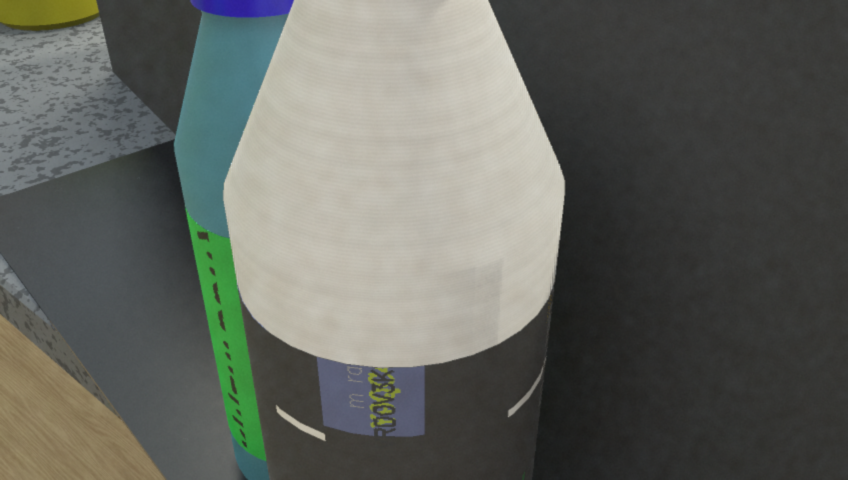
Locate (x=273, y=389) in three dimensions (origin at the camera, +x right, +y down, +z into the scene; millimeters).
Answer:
(-27, 27, 148)

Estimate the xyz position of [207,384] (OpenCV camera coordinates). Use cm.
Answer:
(-7.5, 5.0, 28.2)

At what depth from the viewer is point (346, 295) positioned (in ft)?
0.41

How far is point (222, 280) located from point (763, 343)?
0.12 metres

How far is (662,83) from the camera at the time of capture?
0.15 metres

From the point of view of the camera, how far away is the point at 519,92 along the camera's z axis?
131 millimetres

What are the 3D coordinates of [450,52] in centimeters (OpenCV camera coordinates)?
(0.4, -2.7, 11.8)

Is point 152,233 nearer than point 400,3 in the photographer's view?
No

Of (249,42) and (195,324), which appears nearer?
(249,42)

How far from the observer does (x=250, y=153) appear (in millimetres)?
131

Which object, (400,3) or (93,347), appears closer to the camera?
(400,3)

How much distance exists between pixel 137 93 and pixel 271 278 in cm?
38.7

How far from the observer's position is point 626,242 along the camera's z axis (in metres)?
0.18

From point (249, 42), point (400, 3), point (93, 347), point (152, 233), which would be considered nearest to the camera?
point (400, 3)

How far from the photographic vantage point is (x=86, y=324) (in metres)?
0.31

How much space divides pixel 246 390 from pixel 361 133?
0.12 meters

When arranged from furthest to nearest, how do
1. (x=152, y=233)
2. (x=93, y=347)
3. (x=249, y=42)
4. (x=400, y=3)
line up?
(x=152, y=233) → (x=93, y=347) → (x=249, y=42) → (x=400, y=3)

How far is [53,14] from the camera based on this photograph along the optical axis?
56.0 centimetres

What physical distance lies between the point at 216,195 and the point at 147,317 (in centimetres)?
14.5

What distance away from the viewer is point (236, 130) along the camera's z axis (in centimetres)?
17.8

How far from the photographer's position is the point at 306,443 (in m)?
0.15

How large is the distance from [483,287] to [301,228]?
1.17 inches
